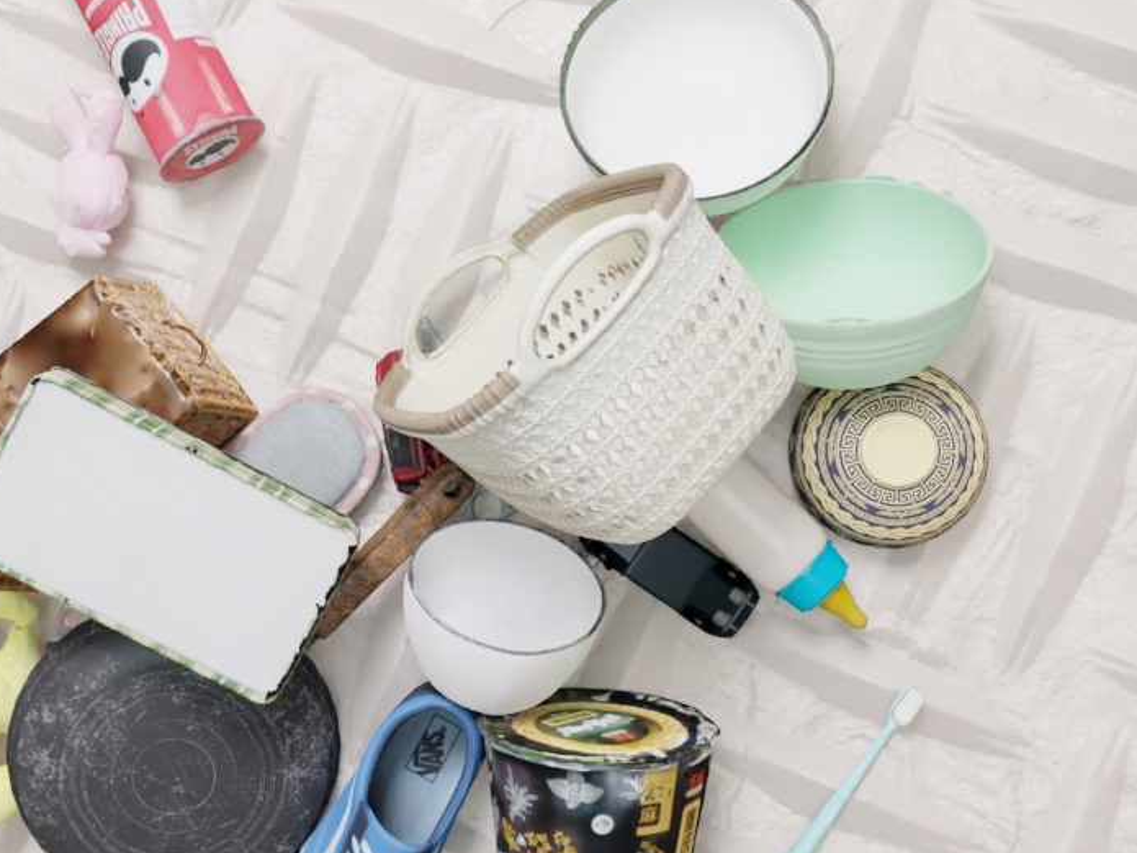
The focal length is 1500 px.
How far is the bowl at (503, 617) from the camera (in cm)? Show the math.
Opposite edges: (403, 614), (605, 614)
Physical span ≈ 11.6 cm
Apparent span = 605 - 403 = 202 px
Depth = focal length × physical span / apparent span = 1500 × 11.6 / 202 = 86.1 cm
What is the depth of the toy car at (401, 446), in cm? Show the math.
Opposite edges: (375, 364), (424, 480)
Physical span ≈ 7.7 cm
Apparent span = √((424 - 375)² + (480 - 364)²) = 126 px
Depth = focal length × physical span / apparent span = 1500 × 7.7 / 126 = 91.7 cm
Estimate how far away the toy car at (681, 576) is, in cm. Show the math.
Opposite edges: (584, 539), (733, 636)
Physical span ≈ 10.6 cm
Apparent span = √((733 - 584)² + (636 - 539)²) = 178 px
Depth = focal length × physical span / apparent span = 1500 × 10.6 / 178 = 89.3 cm
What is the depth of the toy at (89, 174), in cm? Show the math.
Opposite edges: (88, 97), (93, 259)
Physical span ≈ 10.3 cm
Apparent span = √((93 - 88)² + (259 - 97)²) = 162 px
Depth = focal length × physical span / apparent span = 1500 × 10.3 / 162 = 95.4 cm
